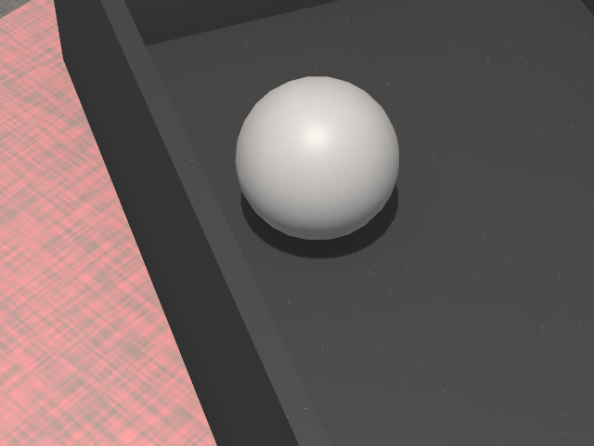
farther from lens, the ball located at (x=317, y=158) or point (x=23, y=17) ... point (x=23, y=17)
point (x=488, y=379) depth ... 533 mm
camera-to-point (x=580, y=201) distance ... 598 mm
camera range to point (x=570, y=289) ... 564 mm
